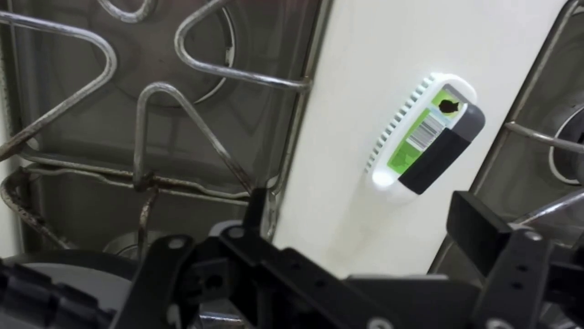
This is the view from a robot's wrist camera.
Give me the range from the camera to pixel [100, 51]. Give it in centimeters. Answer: approximately 24.5 cm
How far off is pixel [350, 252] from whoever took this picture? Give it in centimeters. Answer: approximately 32.7 cm
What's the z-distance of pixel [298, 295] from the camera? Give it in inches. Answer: approximately 3.2 in
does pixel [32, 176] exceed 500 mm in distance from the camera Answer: no
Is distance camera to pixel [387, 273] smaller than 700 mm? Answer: yes
